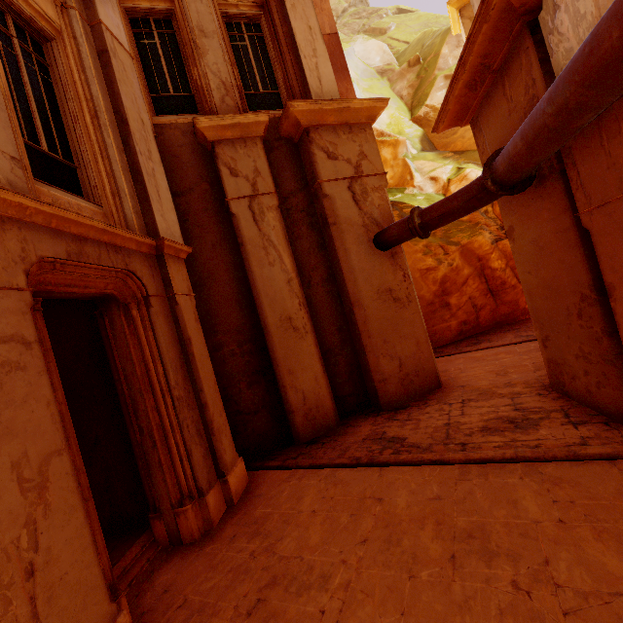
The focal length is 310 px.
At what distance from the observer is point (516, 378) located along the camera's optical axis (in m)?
7.28

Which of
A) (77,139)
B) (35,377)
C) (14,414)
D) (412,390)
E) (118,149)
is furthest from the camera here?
(412,390)

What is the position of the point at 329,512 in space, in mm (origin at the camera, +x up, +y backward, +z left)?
(-2813, -4359, -252)

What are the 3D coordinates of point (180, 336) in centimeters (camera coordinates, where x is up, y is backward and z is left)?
(-42, -531, 223)

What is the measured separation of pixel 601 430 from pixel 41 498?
21.9 ft

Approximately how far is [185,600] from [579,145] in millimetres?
6833

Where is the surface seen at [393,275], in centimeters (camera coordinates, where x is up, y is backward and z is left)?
(90, -793, -209)

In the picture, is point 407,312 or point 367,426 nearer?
point 367,426

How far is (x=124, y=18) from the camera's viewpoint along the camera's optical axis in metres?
7.16

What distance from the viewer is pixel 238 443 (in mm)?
6961

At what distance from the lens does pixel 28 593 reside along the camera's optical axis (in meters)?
2.35

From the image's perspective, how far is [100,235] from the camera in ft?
13.4

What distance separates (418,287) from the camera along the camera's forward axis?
13172 millimetres

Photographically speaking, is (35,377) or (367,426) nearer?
(35,377)

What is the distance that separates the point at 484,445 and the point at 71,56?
8840 mm

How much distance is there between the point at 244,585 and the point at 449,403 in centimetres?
522

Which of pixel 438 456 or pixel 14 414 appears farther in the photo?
pixel 438 456

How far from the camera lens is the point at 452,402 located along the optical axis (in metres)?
6.93

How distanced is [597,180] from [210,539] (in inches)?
263

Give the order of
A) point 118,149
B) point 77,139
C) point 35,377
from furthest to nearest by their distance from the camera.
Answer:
point 118,149, point 77,139, point 35,377

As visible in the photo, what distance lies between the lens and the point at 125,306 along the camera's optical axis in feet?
15.3

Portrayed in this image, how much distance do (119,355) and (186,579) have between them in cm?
306

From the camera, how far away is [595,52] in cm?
228
